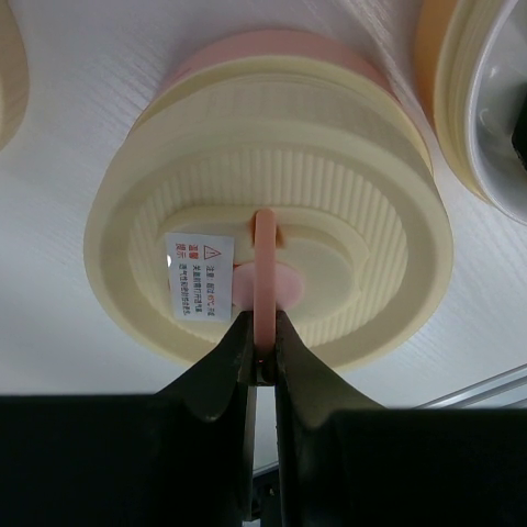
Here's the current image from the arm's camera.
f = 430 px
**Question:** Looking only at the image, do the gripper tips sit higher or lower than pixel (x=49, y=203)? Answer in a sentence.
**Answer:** In the image, the gripper tips appear lower than pixel (x=49, y=203).

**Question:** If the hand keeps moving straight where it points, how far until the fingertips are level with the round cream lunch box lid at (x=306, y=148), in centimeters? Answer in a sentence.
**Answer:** In the pointing direction, the distance still to close between the jaws and the round cream lunch box lid at (x=306, y=148) is 1.2 centimeters.

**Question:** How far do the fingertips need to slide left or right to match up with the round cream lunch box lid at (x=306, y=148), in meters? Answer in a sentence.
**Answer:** Lining my fingers up with the round cream lunch box lid at (x=306, y=148) takes a sideways move of 0.011 meters to the right.

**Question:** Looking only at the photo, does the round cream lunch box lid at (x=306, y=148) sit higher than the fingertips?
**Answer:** Yes.

